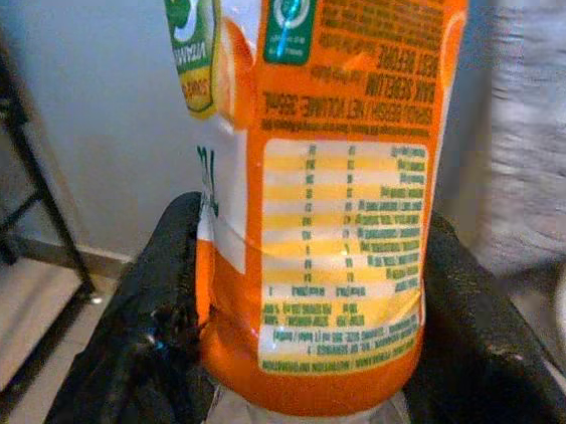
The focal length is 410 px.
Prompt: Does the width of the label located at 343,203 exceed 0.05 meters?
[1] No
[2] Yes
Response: 1

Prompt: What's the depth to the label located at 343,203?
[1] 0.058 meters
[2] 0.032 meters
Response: 1

